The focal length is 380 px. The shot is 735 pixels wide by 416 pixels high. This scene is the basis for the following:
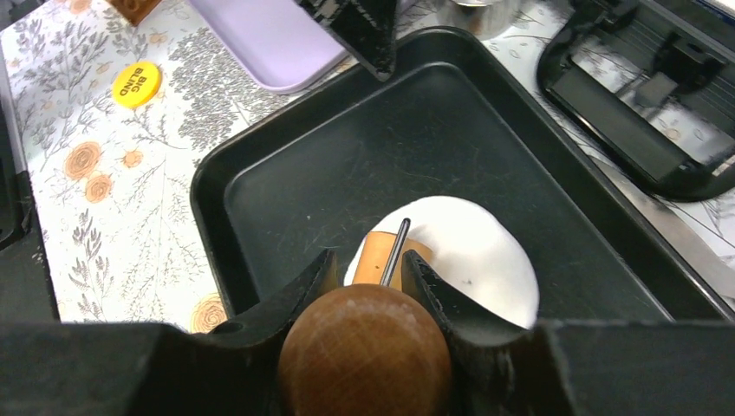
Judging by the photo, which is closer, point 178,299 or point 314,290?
point 314,290

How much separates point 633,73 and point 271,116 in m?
0.262

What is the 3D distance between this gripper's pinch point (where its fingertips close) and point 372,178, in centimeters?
13.2

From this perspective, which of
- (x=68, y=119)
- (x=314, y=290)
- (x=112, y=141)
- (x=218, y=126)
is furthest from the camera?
(x=68, y=119)

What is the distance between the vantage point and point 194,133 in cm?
32.7

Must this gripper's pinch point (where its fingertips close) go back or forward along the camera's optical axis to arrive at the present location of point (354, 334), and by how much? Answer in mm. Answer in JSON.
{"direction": "back", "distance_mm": 83}

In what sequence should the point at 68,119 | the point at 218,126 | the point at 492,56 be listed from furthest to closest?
the point at 68,119
the point at 218,126
the point at 492,56

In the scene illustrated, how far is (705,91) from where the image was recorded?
0.718 feet

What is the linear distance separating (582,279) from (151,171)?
340mm

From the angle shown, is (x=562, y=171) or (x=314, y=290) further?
(x=562, y=171)

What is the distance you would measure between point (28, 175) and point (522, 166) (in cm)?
44.1

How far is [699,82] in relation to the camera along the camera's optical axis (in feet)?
0.706

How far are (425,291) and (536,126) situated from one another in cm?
18.9

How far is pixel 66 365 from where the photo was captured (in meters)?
0.032

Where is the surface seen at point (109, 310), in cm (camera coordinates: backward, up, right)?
(-28.5, -7.6, -20.1)

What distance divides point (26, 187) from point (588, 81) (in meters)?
0.480

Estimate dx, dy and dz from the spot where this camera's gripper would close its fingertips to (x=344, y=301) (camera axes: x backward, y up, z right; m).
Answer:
(0.077, 0.001, -0.004)

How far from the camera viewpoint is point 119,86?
36.1 centimetres

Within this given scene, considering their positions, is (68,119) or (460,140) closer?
(460,140)

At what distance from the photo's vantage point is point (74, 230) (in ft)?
1.046

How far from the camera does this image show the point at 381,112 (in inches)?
11.48

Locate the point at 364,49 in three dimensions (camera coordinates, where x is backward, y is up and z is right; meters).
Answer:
(-0.261, 0.113, -0.005)

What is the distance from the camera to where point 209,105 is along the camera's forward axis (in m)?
0.335

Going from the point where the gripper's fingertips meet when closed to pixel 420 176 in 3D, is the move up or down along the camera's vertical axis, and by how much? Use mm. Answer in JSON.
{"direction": "up", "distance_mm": 44}

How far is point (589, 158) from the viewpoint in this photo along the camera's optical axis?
0.727 ft

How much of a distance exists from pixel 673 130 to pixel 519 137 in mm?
96

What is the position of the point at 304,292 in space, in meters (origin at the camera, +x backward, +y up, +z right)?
(-0.099, -0.021, -0.018)
